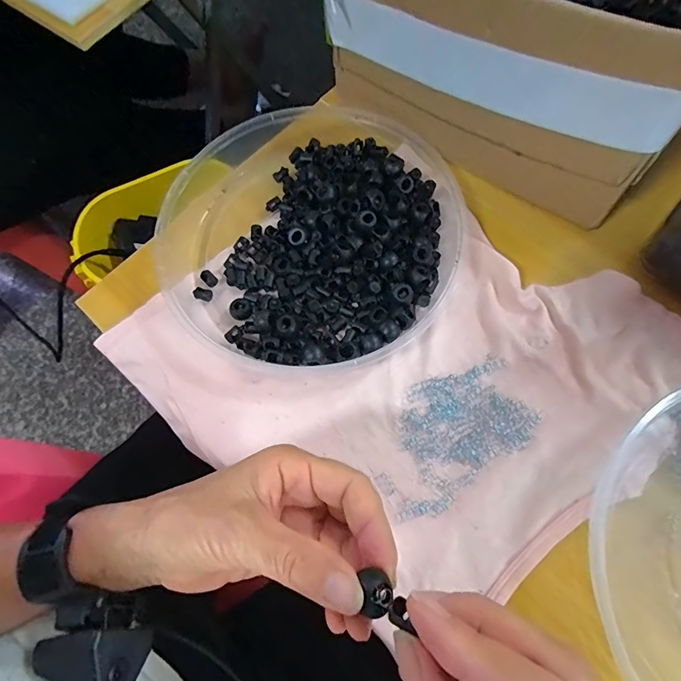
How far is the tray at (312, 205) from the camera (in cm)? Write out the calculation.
Endpoints: (154, 236), (461, 234)
True span ≈ 25.2 cm
Span in pixels = √((461 − 154)² + (236 − 234)²) = 307 px
Focal length ≈ 420 px
Distance from the camera = focal length × true span / span in pixels = 420 × 25.2 / 307 = 34.5 cm
